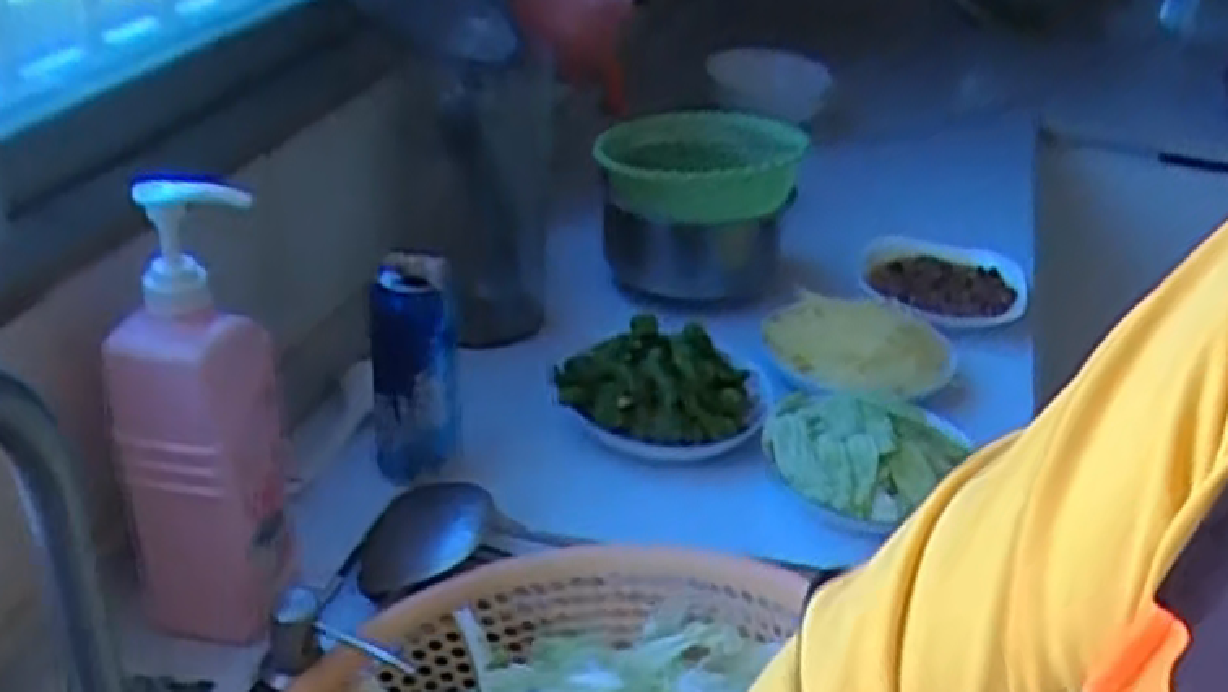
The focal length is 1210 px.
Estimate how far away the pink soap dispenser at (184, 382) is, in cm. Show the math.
Edges: (169, 179), (216, 641)
Physical size ≈ 27.4 cm
Size in pixels = sqrt((216 - 169)^2 + (641 - 179)^2) = 464 px
Depth = focal length * physical size / size in pixels = 1210 * 27.4 / 464 = 71.5 cm
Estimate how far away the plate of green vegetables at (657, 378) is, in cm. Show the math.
Edges: (552, 386), (761, 386)
Physical size ≈ 16.8 cm
Size in pixels = 761 - 552 = 209 px
Depth = focal length * physical size / size in pixels = 1210 * 16.8 / 209 = 97.3 cm
